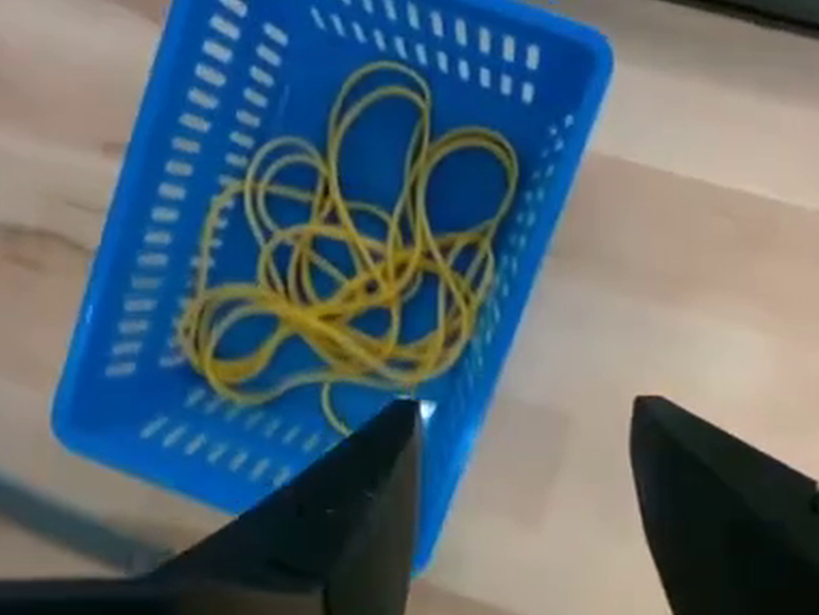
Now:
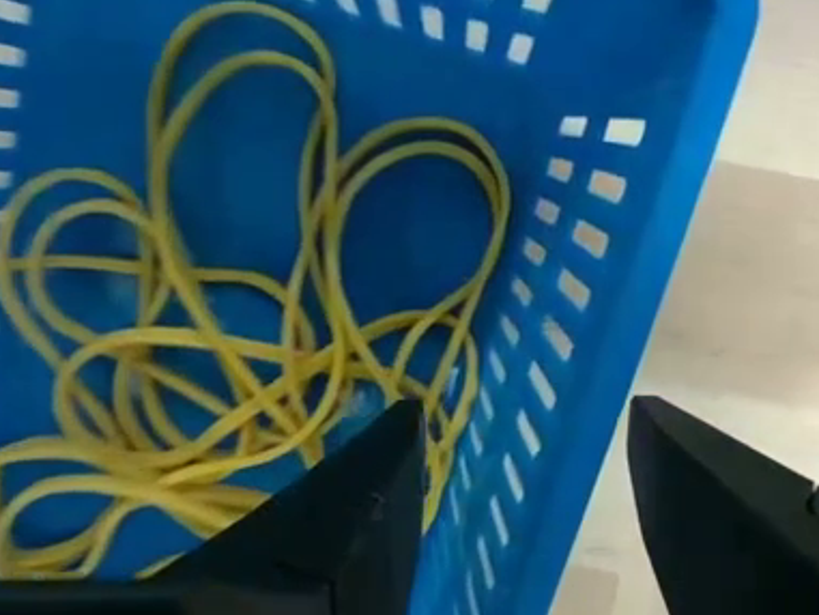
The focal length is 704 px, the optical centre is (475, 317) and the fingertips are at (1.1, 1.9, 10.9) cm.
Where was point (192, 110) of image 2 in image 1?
[355, 115]
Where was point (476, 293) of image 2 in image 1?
[495, 224]
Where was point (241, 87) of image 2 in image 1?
[383, 105]
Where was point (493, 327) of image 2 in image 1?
[504, 241]
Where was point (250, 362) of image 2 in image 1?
[369, 249]
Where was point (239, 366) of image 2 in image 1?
[363, 251]
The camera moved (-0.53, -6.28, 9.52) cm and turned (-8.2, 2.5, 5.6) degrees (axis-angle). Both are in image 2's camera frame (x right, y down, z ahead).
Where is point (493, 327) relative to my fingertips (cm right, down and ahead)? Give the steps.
In image 1: (504, 241)
Lens distortion: small
With the camera's turn undone = (504, 241) rotated by (8.2, -2.5, -5.6) degrees = (461, 136)
Disparity in y = 136 - 327 = -191 px
Pixels from centre = 136 - 317 = -181 px
Depth = (focal length · move down - pixels from centre · move ahead) / disparity = (704 · (-6.28) - (-181) · 9.52) / (-191) = (-4421.12 - (-1723.12)) / (-191) = -2698 / (-191) = 14.1 cm
Right of the camera = (x - centre x) · depth / focal length = (493 - 475) · 14.1 / 704 = 0.4 cm
Down from the camera = (y - centre y) · depth / focal length = (327 - 317) · 14.1 / 704 = 0.2 cm
From the fingertips = (right, down, depth) - fingertips = (0.4, 0.2, 14.1) - (1.1, 1.9, 10.9) = (-0.7, -1.7, 3.2) cm
Between the fingers? no
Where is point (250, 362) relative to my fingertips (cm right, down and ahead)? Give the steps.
In image 1: (369, 249)
Lens distortion: small
With the camera's turn undone = (369, 249) rotated by (8.2, -2.5, -5.6) degrees = (323, 157)
Disparity in y = 157 - 362 = -205 px
Pixels from centre = 157 - 317 = -160 px
Depth = (focal length · move down - pixels from centre · move ahead) / disparity = (704 · (-6.28) - (-160) · 9.52) / (-205) = (-4421.12 - (-1523.2)) / (-205) = -2897.92 / (-205) = 14.1 cm
Right of the camera = (x - centre x) · depth / focal length = (250 - 475) · 14.1 / 704 = -4.5 cm
Down from the camera = (y - centre y) · depth / focal length = (362 - 317) · 14.1 / 704 = 0.9 cm
From the fingertips = (right, down, depth) - fingertips = (-4.5, 0.9, 14.1) - (1.1, 1.9, 10.9) = (-5.6, -1.0, 3.2) cm
Between the fingers? no
